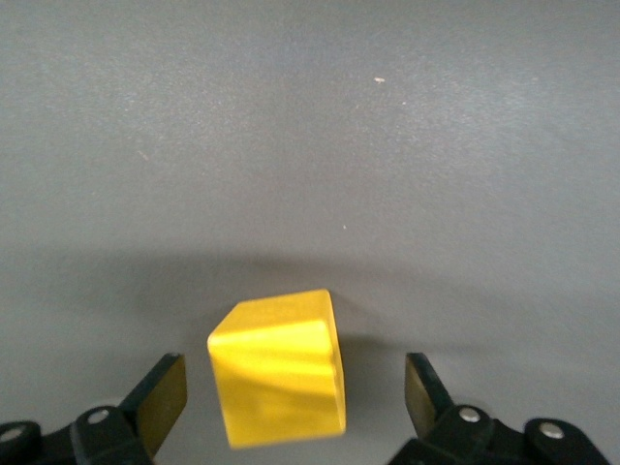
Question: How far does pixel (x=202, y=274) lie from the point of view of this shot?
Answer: Estimated at 197 millimeters.

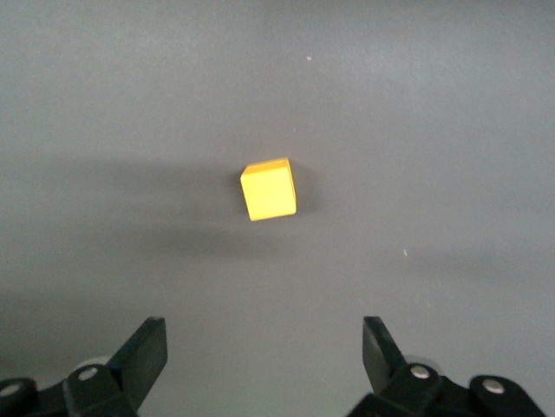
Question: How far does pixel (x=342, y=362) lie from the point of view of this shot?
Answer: Estimated at 481 millimeters.

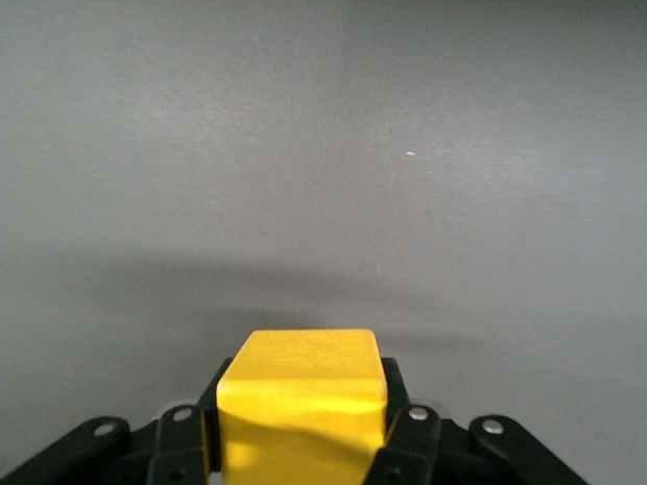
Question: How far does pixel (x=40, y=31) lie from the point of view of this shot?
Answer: Estimated at 258 millimeters.

